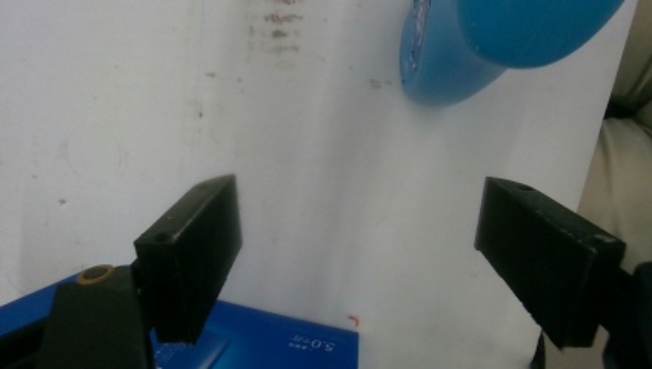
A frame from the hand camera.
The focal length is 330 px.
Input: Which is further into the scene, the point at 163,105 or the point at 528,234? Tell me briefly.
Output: The point at 163,105 is more distant.
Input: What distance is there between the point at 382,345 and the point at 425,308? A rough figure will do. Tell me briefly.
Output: Just about 0.05 meters.
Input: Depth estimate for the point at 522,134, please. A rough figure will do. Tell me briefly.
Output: 0.24 meters.
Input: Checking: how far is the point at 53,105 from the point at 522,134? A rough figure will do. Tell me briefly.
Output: That's roughly 0.37 meters.
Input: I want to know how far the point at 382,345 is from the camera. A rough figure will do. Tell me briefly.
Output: Estimated at 0.27 meters.
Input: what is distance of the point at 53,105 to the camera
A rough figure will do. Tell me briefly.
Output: About 0.27 meters.
